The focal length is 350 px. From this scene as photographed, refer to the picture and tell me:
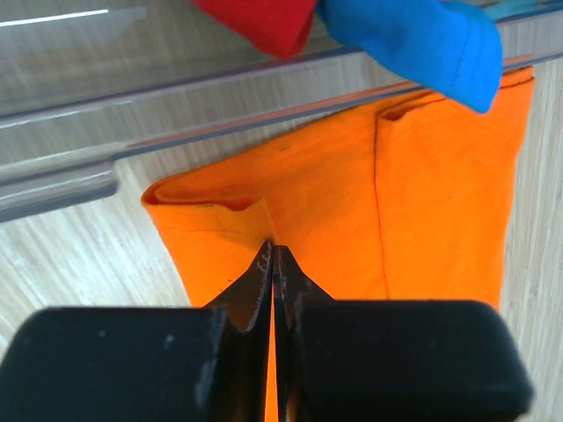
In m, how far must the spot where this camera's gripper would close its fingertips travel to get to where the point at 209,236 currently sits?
0.047

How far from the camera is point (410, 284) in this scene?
0.885 ft

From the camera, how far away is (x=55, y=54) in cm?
15.1

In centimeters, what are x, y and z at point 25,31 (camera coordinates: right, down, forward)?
(-10.9, -7.7, 14.4)

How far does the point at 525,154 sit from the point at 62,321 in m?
0.309

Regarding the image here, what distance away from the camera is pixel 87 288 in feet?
0.640

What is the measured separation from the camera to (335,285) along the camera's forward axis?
0.248 meters

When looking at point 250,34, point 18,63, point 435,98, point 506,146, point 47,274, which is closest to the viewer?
point 250,34

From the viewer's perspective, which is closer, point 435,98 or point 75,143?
point 75,143

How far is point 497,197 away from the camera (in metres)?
0.259

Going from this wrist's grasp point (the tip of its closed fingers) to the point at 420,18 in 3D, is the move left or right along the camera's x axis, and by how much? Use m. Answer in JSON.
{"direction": "right", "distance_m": 0.041}

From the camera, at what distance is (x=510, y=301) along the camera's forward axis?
32.3 cm

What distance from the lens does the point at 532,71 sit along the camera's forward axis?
227 millimetres

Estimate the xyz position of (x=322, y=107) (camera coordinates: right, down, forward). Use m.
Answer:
(0.023, -0.060, 0.196)

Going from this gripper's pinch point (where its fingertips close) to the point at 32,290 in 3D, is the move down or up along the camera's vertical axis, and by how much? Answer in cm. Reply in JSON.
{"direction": "down", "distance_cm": 2.4}

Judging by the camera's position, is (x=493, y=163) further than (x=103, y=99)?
Yes

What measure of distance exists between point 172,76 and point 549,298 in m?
0.392

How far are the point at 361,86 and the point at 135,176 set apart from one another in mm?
135

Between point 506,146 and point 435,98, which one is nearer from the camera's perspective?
point 435,98

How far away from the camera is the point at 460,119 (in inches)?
8.86

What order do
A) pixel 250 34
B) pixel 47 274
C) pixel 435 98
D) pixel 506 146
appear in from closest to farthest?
pixel 250 34 < pixel 47 274 < pixel 435 98 < pixel 506 146

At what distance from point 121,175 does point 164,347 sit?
16.6 centimetres

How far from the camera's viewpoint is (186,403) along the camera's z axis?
0.029 metres

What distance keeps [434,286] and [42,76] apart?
0.288 m

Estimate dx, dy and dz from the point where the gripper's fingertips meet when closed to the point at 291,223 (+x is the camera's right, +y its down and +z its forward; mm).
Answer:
(9, -11, 69)

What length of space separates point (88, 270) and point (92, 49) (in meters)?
0.114

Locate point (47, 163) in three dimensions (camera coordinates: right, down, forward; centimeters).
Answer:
(-11.4, -2.4, 16.6)
